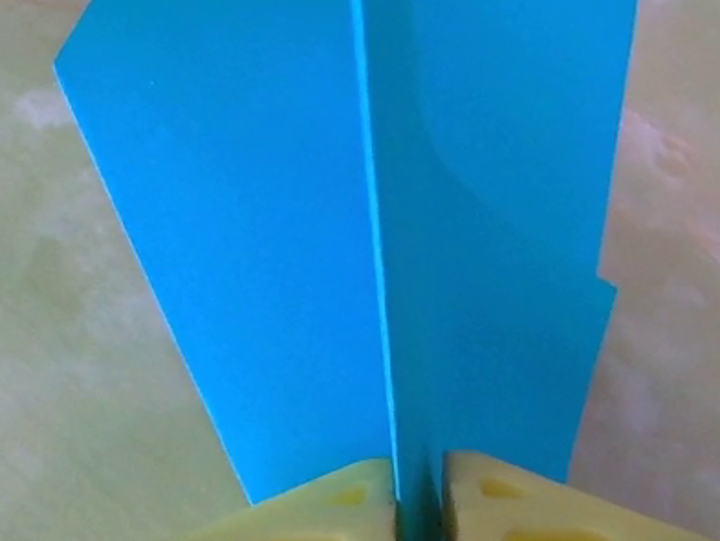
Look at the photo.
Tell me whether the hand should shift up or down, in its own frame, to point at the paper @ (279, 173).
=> up
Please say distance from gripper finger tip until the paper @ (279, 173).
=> 5.6cm
